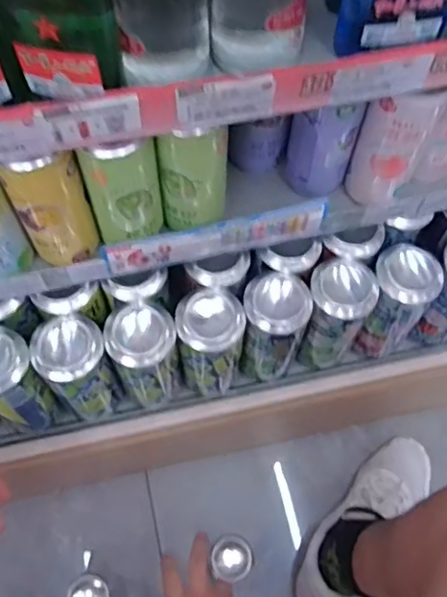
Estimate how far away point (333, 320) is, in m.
0.60
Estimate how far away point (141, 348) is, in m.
0.57
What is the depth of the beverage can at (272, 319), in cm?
62.0
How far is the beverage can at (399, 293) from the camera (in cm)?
64.0
